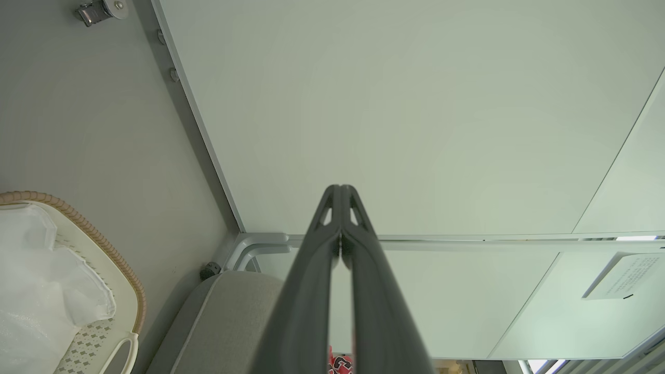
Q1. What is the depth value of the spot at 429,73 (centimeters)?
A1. 57.4 centimeters

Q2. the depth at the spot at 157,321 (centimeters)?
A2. 61.0 centimeters

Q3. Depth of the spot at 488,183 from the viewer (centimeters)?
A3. 71.1 centimeters

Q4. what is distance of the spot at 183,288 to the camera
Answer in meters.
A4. 0.707 meters

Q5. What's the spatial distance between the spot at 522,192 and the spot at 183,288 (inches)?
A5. 39.7 inches

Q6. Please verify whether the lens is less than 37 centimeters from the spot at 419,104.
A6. no

